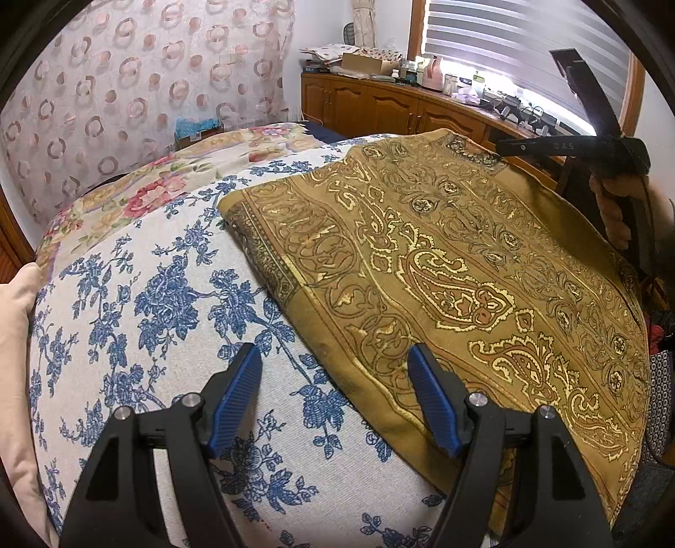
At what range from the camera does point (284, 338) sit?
12.9 centimetres

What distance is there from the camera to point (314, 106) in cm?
170.4

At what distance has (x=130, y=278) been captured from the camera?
14.5cm

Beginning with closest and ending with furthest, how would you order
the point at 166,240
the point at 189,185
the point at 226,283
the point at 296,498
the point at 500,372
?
the point at 296,498
the point at 500,372
the point at 226,283
the point at 166,240
the point at 189,185

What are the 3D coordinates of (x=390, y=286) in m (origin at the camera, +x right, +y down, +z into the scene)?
(0.030, 0.004, 0.139)

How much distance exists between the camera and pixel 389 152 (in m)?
0.227

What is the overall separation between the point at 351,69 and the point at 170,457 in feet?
6.138

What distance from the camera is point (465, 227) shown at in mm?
178

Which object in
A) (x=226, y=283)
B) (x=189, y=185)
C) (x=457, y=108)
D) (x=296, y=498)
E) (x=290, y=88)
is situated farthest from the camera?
(x=290, y=88)

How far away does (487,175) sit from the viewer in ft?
0.706

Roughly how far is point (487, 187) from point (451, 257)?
11.8 centimetres

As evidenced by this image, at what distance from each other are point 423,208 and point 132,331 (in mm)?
225

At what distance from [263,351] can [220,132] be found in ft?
5.750

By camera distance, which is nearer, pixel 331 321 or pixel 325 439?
pixel 325 439

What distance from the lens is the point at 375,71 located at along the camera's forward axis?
1.189m

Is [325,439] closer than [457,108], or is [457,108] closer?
[325,439]

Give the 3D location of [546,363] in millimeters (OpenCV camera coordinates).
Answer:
(119, 48, 102)

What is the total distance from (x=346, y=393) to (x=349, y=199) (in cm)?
12.9

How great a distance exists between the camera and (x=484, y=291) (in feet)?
0.446

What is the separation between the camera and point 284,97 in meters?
1.648

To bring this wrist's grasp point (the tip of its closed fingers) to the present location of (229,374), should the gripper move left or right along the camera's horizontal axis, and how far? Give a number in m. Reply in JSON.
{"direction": "left", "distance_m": 0.040}

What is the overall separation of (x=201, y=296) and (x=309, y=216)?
0.084 metres

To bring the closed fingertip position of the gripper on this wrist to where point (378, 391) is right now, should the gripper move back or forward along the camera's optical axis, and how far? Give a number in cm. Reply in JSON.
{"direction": "back", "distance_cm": 2.8}

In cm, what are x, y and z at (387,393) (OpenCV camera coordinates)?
(2.2, 4.9, 10.1)

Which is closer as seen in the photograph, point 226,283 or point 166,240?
point 226,283

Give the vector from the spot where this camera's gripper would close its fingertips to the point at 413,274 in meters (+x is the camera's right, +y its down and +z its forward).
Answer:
(0.046, -0.038, 0.016)

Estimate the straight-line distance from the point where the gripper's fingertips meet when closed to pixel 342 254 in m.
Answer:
0.050
